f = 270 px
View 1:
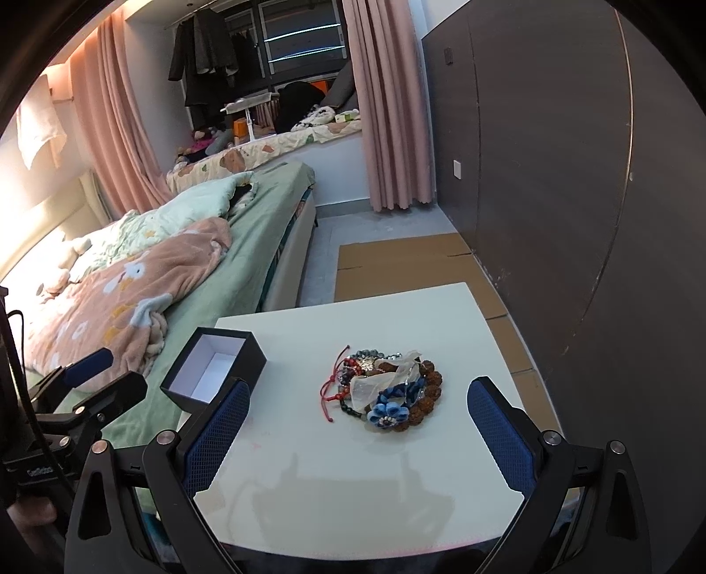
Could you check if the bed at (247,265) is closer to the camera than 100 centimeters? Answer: Yes.
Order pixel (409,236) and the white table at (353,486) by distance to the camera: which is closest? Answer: The white table at (353,486).
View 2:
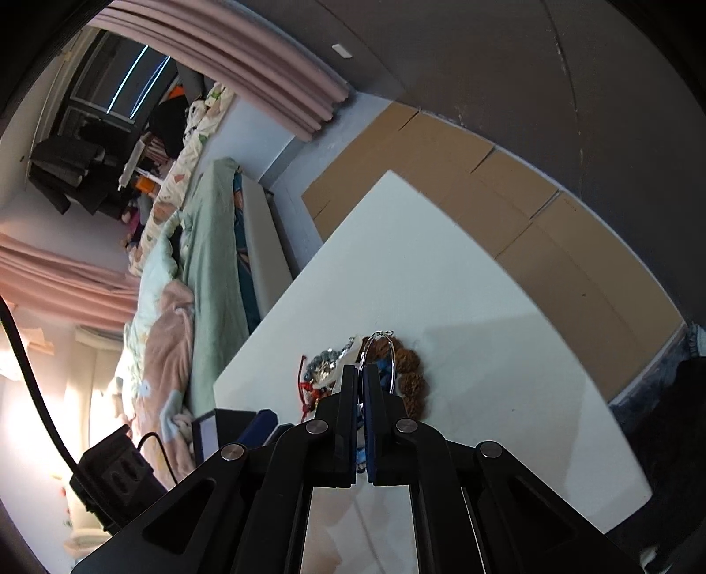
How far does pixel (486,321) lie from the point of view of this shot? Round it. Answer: About 17 centimeters.
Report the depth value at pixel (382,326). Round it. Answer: About 23 centimeters.
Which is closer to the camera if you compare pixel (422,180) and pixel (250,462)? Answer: Pixel (250,462).
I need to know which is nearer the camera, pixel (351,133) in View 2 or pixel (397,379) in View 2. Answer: Pixel (397,379) in View 2.
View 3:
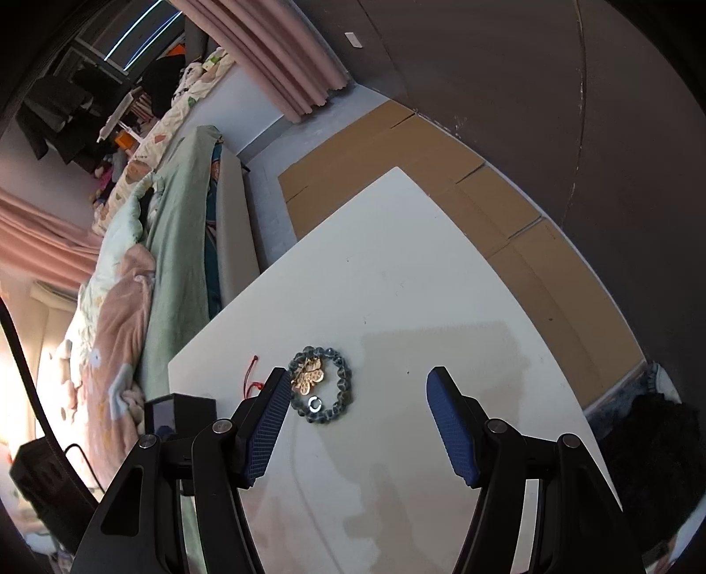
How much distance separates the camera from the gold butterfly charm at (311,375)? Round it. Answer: About 22 centimeters.
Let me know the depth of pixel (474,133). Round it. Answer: About 64 centimeters.
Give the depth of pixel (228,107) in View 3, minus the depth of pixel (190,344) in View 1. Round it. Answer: 78 centimeters.
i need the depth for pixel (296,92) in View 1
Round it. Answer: About 156 centimeters.
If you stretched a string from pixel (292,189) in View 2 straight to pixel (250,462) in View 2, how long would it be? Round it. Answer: About 152 centimeters.
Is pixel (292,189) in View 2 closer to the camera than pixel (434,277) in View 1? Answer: No.
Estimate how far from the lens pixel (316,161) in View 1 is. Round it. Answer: About 160 centimeters.
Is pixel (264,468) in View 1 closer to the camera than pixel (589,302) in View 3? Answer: Yes.
